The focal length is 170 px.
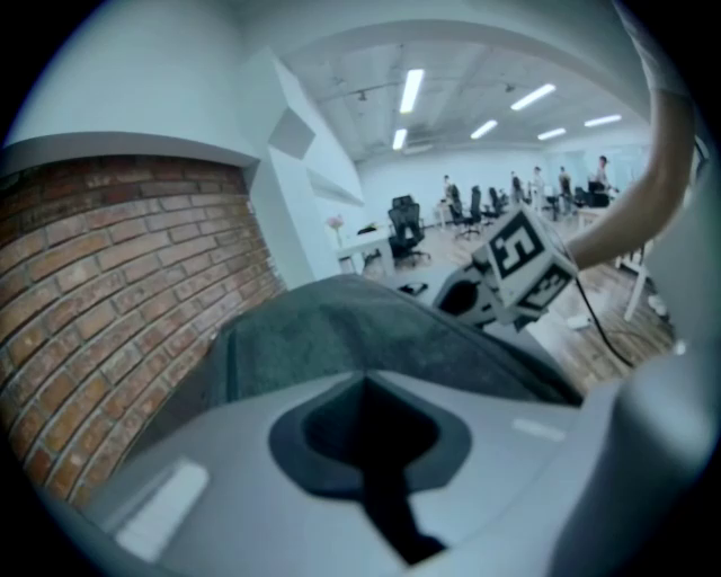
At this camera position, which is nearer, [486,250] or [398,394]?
[398,394]

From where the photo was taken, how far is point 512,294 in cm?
11.9

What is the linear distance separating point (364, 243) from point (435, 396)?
1.47 metres

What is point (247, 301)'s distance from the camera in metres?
0.63

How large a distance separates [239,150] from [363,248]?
1.12m

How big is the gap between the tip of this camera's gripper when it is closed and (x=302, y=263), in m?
0.83

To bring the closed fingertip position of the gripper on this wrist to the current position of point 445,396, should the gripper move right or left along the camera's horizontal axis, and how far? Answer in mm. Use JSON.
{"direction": "right", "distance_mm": 30}

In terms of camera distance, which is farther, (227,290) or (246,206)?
(246,206)

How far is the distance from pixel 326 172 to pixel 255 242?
1.31 meters

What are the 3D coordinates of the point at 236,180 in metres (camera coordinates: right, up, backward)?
(-0.613, 0.526, -0.625)

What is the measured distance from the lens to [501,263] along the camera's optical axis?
133mm

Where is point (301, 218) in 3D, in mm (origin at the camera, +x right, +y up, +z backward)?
(-331, 385, -846)

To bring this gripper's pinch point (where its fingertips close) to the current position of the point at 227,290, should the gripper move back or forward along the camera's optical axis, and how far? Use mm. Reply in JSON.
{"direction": "forward", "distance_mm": 434}

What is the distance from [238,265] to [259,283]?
5.37 inches

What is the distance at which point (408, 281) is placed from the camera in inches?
18.95

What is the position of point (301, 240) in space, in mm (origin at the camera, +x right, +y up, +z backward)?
(-310, 247, -812)

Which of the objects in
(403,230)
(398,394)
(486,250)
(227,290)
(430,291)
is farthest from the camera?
(403,230)

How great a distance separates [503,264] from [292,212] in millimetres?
872

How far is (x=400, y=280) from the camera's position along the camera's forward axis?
1.654 ft

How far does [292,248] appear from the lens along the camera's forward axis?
820mm

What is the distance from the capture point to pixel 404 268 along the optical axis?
9.209ft

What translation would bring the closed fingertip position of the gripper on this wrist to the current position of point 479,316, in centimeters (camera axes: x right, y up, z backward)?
(12.7, 2.2, -6.3)

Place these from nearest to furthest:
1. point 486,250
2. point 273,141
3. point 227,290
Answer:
1. point 486,250
2. point 227,290
3. point 273,141

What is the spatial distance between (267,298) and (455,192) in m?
5.55

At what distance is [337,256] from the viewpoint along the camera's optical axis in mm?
1492

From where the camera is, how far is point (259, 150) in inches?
23.93
